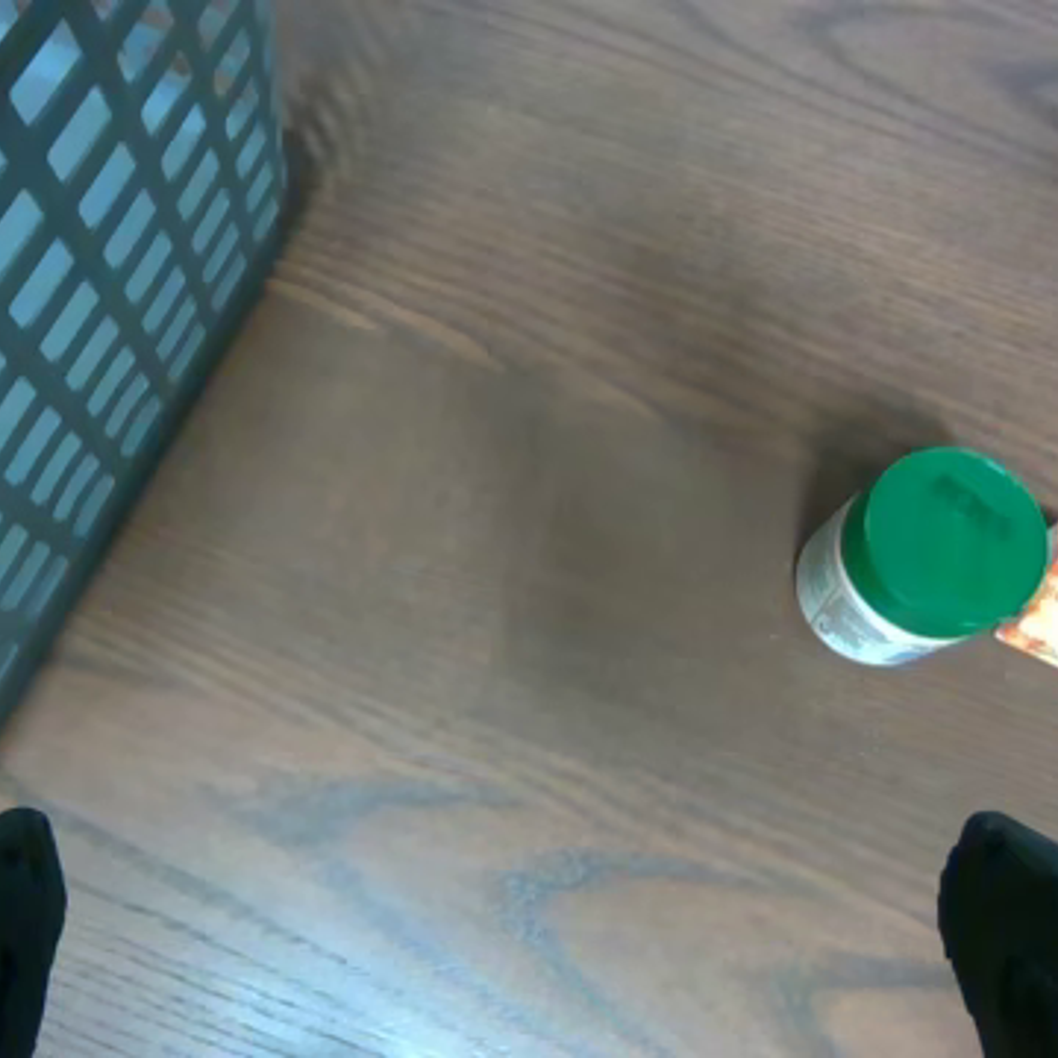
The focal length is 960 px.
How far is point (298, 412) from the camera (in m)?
0.434
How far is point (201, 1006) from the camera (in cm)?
36.3
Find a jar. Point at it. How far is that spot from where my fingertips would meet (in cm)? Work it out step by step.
Where the fingertips would meet: at (486, 867), depth ≈ 9.5 cm
Jar: at (921, 562), depth ≈ 33.1 cm
Forward = object depth − fingertip depth = 33.1 − 9.5 = 23.6 cm
Right of the fingertips ≈ 14.9 cm
Down from the fingertips ≈ -2.2 cm
Distance = √(forward² + right² + down²) = √(23.6² + 14.9² + (-2.2)²) = 28.0 cm
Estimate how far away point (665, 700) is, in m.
0.398
